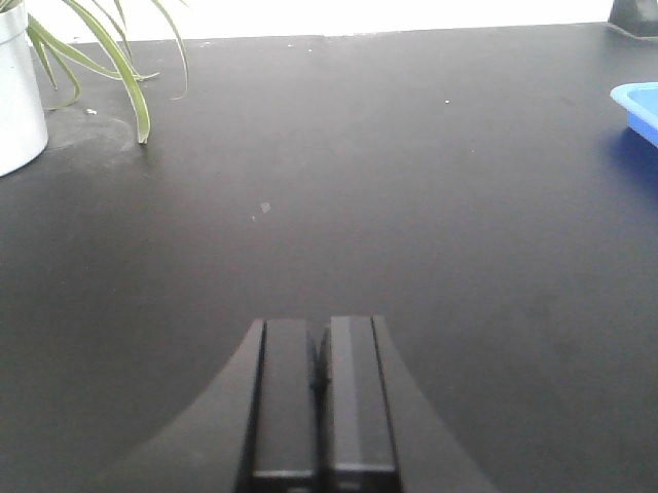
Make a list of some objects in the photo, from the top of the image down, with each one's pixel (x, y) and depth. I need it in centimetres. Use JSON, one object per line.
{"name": "blue plastic tray", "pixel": [640, 100], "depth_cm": 50.4}
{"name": "black plastic object", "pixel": [359, 456], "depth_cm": 7.7}
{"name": "black plastic object", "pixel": [285, 457], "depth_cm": 7.9}

